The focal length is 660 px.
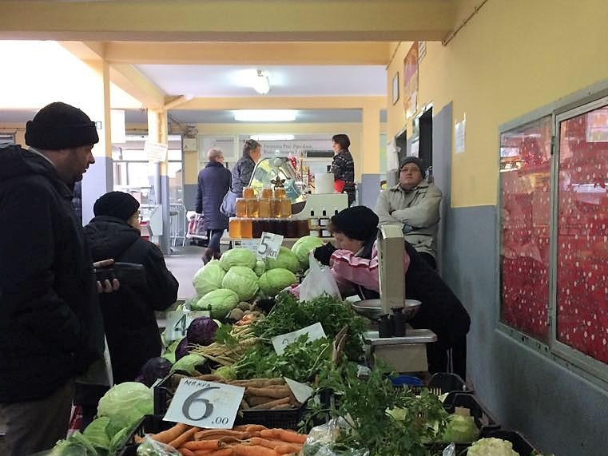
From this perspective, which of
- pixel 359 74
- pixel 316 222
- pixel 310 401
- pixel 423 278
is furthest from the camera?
pixel 359 74

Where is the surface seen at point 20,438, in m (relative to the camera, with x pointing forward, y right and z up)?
(2.33, -1.00, -0.74)

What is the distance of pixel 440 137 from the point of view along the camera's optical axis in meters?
5.98

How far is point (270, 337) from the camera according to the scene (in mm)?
2971

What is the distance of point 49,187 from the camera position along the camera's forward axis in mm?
2252

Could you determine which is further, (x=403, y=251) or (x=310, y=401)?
(x=403, y=251)

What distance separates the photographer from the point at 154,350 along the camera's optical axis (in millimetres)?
3470

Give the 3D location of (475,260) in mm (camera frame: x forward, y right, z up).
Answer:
(4860, 1262, -241)

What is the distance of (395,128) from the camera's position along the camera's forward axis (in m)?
8.92

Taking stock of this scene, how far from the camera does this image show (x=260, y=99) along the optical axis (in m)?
12.5

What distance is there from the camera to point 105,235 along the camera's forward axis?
11.0 feet

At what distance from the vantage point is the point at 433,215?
5.61m

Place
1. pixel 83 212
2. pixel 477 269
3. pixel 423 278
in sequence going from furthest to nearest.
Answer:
1. pixel 83 212
2. pixel 477 269
3. pixel 423 278

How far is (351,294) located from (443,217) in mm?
2204

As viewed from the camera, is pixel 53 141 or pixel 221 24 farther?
pixel 221 24

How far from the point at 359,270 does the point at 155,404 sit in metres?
1.70

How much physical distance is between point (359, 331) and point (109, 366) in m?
1.08

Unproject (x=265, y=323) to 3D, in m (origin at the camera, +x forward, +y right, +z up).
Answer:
(3.10, -0.18, -0.45)

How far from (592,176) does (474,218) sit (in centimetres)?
198

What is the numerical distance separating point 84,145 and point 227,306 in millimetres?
1693

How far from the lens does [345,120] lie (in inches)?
636

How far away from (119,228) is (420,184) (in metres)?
3.14
